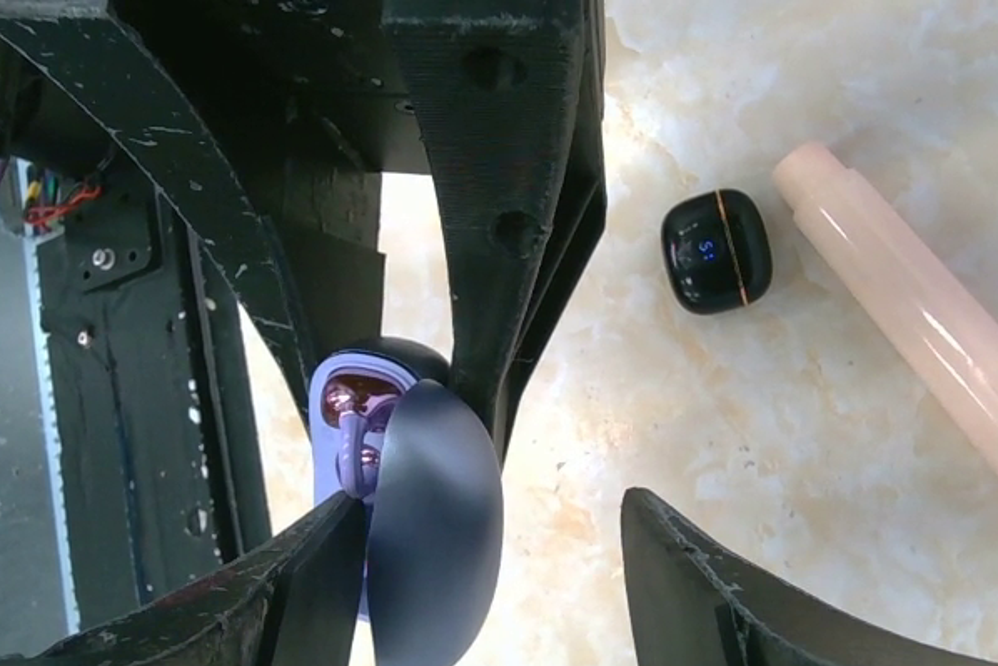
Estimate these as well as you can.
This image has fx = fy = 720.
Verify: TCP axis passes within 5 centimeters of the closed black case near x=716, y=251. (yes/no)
No.
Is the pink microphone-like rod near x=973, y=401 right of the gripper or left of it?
right
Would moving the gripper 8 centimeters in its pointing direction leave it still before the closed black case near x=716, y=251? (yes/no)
Yes.
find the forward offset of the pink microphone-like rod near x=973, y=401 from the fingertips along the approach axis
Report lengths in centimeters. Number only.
9.6
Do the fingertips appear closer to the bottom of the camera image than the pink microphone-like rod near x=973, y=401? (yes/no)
Yes.
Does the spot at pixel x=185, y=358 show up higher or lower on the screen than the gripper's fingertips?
Higher.
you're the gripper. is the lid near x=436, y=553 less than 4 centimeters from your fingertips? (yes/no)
Yes.
